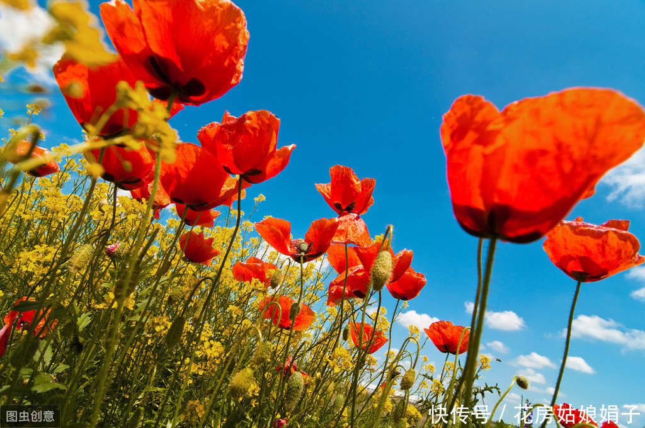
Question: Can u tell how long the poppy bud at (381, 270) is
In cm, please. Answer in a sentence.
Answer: Along its longest axis, the poppy bud at (381, 270) measures 2.5 cm.

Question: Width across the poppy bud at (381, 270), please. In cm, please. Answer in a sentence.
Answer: To grasp the poppy bud at (381, 270), the gripper must open about 1.2 cm.

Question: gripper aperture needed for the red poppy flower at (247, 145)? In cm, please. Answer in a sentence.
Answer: Edge to edge, the red poppy flower at (247, 145) spans 5.8 cm.

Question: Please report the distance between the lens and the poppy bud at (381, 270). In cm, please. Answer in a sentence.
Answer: In camera coordinates, the poppy bud at (381, 270) has a depth of 24.9 cm.

